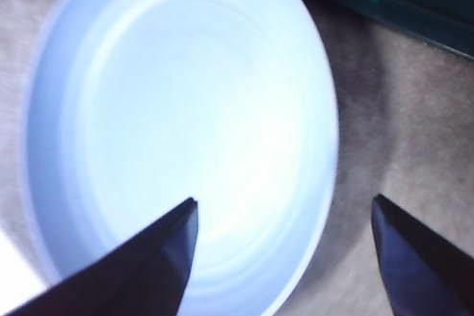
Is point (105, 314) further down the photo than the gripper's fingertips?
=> Yes.
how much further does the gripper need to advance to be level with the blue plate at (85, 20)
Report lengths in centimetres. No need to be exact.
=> 13 centimetres from the fingertips.
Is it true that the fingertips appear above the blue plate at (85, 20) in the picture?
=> No.
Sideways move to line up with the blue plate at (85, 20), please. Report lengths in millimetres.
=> Just about 108 millimetres to the left.
